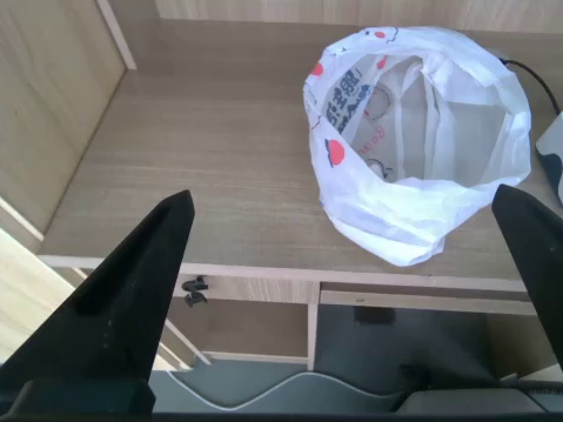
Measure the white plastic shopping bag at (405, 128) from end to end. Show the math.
Actual size ≈ 26.5 cm
Endpoints: (332, 44), (477, 211)
Size in the image = sqrt((477 - 332)^2 + (211 - 44)^2) = 221 px
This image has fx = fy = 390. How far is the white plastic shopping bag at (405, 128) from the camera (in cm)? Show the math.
Depth = focal length * actual size / size in the image = 390 * 26.5 / 221 = 46.8 cm
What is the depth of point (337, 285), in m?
0.484
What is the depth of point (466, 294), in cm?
47.8
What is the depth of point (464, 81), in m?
0.520
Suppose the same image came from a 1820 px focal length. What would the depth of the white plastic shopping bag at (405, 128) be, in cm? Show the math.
Depth = focal length * actual size / size in the image = 1820 * 26.5 / 221 = 218.2 cm
